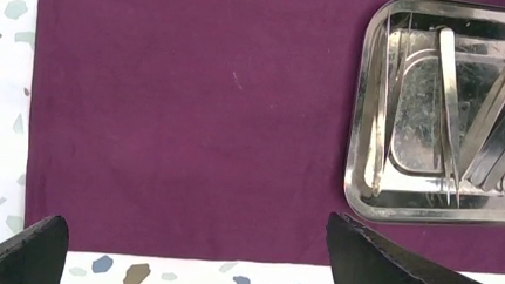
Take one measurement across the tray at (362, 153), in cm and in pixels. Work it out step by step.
Real span ≈ 16.5 cm
Edges: (466, 220), (472, 3)
Apparent span = √((472 − 466)² + (220 − 3)²) = 217 px
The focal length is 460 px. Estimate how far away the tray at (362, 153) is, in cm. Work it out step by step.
Distance from the camera = focal length × real span ÷ apparent span = 460 × 16.5 ÷ 217 = 35.0 cm
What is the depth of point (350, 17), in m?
0.315
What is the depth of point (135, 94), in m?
0.301
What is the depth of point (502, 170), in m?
0.359
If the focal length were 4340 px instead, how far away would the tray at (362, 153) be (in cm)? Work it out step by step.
Distance from the camera = focal length × real span ÷ apparent span = 4340 × 16.5 ÷ 217 = 330.0 cm
